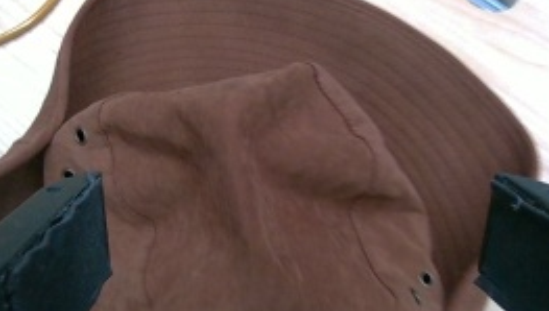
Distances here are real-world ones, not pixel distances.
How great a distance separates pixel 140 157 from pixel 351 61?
0.164 meters

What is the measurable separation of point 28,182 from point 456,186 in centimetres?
23.7

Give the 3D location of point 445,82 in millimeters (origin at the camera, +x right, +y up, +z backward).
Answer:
(106, 45, -287)

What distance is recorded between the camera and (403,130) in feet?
0.955

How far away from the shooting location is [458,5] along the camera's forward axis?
370mm

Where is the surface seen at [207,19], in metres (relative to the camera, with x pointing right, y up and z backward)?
(-0.045, 0.092, -0.306)

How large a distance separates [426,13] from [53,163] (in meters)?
0.295

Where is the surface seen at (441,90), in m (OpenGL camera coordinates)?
(0.103, 0.040, -0.287)

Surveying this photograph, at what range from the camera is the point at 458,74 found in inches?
11.22

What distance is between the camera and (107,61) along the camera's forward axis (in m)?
0.278

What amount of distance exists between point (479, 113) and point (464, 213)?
6.1 cm

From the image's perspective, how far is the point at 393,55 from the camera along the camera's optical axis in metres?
0.298

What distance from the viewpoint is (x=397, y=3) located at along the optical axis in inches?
14.30

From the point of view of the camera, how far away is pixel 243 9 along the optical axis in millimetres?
309

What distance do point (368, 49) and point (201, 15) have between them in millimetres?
113

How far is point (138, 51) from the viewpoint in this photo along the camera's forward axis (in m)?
0.291

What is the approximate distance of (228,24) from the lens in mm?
309

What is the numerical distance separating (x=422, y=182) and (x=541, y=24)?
0.650 feet
